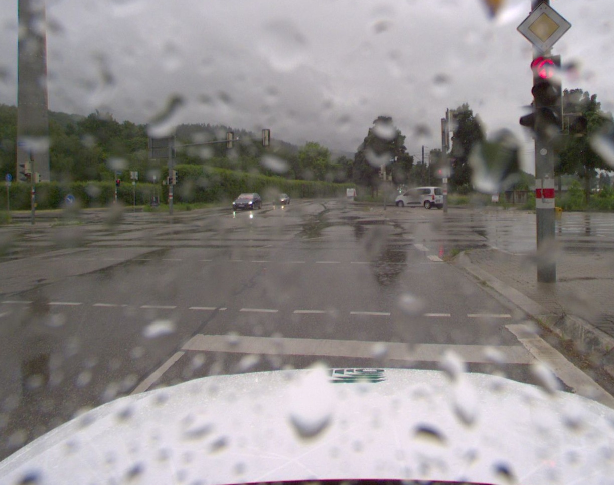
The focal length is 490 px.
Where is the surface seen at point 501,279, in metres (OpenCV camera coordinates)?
(3.12, 0.57, 7.67)

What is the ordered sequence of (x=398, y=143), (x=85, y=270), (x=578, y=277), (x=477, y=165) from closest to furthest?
(x=578, y=277) → (x=85, y=270) → (x=477, y=165) → (x=398, y=143)

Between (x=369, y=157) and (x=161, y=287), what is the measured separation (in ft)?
151

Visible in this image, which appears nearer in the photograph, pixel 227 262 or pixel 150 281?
pixel 150 281

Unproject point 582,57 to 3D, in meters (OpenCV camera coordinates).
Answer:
(4.28, -2.81, 6.96)

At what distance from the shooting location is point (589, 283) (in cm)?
717

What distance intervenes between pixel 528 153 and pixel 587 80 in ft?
4.62

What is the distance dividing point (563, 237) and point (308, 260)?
8300 mm

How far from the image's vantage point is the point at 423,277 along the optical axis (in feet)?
26.5

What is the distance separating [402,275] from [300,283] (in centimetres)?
180

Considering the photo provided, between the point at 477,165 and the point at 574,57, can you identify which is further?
the point at 477,165

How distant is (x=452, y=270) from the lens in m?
8.66

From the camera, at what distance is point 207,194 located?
169 feet

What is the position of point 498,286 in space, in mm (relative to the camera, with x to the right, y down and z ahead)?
(2924, 641, 7321)

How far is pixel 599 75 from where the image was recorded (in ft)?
22.8

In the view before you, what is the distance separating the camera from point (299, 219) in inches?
976

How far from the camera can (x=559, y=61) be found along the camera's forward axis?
707 centimetres

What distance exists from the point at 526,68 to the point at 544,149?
3453 cm

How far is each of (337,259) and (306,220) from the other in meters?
12.8

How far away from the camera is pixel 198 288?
781 cm

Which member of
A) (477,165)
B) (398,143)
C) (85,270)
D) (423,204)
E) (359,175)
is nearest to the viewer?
(85,270)

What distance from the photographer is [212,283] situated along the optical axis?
26.6 ft
